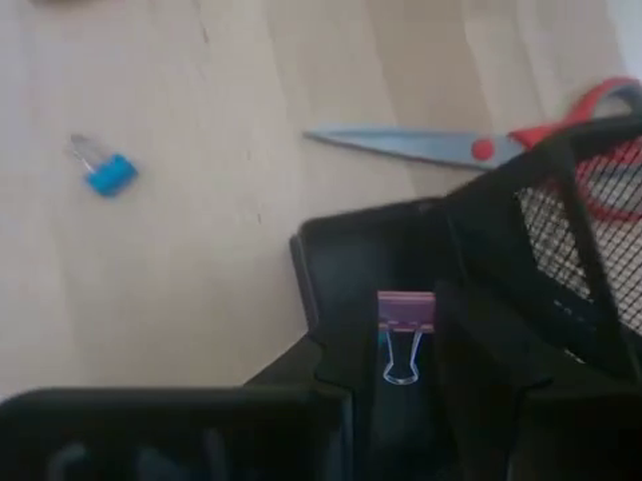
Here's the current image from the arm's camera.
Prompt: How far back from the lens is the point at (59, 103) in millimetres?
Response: Close to 173 mm.

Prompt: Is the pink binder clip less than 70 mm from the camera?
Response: No.

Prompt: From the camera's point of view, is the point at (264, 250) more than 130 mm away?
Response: Yes.

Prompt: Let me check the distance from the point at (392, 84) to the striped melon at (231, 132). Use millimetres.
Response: There isn't a striped melon in this view.

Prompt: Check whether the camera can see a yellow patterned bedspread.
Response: No.

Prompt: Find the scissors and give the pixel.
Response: (522, 134)

